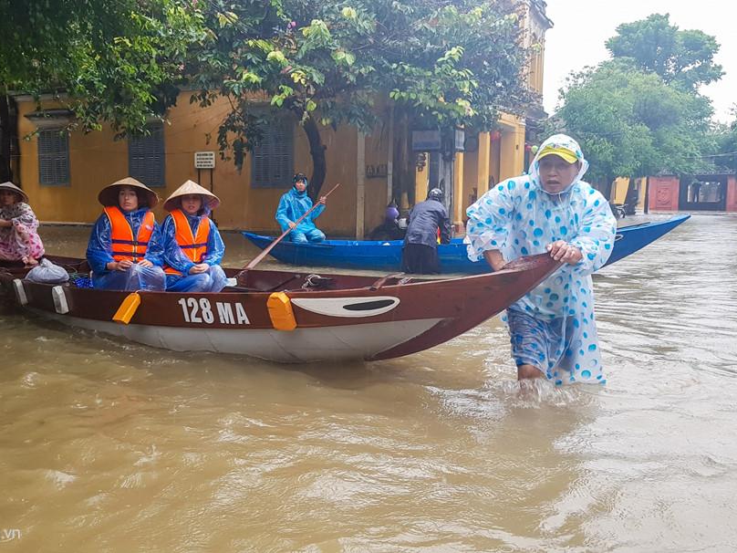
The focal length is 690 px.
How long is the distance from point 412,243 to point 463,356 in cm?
373

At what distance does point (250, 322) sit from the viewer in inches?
187

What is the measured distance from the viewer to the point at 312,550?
2535 millimetres

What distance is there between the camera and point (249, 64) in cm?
1080

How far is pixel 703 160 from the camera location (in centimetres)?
3591

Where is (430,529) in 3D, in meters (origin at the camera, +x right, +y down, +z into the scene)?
(0.24, 0.99, 2.67)

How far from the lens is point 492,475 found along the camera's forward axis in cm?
318

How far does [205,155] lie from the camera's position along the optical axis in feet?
52.1

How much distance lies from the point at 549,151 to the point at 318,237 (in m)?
7.56

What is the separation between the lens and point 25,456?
3.35 metres

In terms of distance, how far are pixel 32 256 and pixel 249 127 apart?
7.00 meters

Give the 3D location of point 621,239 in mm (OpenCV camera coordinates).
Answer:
(3032, -442, 8155)

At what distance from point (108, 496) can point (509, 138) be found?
18.6m

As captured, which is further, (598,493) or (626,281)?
(626,281)

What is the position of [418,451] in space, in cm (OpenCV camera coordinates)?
(25, 89, 348)

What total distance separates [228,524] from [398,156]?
12296 mm

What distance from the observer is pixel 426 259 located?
914 cm

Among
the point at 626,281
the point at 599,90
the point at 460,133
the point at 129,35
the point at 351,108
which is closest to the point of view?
the point at 129,35

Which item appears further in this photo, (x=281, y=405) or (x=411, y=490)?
(x=281, y=405)

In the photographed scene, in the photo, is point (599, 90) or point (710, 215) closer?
point (599, 90)

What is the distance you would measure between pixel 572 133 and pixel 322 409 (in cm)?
2287

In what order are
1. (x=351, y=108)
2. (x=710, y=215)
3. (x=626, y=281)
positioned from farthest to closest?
1. (x=710, y=215)
2. (x=351, y=108)
3. (x=626, y=281)

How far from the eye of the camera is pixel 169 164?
54.2ft
